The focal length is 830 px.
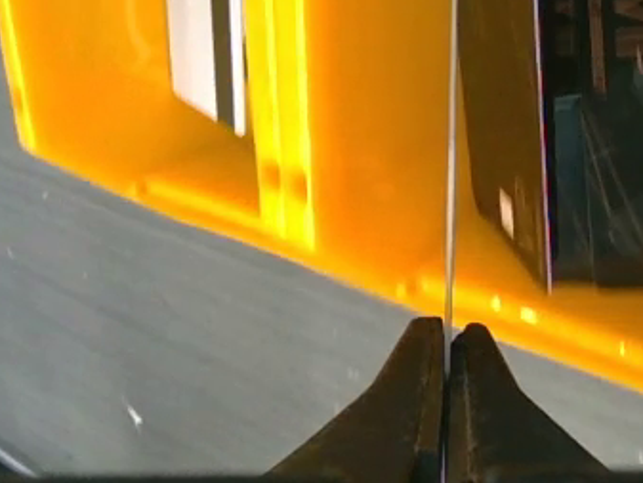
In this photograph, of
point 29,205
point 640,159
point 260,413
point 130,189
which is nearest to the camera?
point 640,159

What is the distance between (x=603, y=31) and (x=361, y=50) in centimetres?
5.5

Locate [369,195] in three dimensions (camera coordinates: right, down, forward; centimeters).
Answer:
(1.3, -1.1, 20.8)

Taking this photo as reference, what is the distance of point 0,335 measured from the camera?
0.56 metres

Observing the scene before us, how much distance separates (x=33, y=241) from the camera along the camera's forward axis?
481 mm

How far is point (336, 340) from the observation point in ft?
1.09

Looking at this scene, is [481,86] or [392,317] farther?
[392,317]

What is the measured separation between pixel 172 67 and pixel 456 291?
0.14m

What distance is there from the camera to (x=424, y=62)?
209 mm

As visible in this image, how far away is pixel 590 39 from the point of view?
0.17 m

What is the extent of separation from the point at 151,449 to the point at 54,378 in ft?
0.29

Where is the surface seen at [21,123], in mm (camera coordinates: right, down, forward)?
(-92, -37, 277)

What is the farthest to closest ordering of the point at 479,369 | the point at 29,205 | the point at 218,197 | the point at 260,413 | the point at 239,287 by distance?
1. the point at 29,205
2. the point at 260,413
3. the point at 239,287
4. the point at 218,197
5. the point at 479,369

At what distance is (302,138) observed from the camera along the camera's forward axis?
0.19 meters

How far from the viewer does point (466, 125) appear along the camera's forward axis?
227 mm

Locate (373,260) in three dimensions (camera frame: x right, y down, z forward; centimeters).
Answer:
(1.4, 0.5, 21.7)

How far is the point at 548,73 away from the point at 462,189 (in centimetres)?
6.7

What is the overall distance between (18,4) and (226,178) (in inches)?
3.16

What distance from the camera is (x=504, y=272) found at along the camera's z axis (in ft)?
0.71

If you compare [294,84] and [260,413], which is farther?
[260,413]

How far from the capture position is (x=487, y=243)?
22.5 cm

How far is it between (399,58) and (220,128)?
12.2cm

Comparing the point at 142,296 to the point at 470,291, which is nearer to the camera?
the point at 470,291
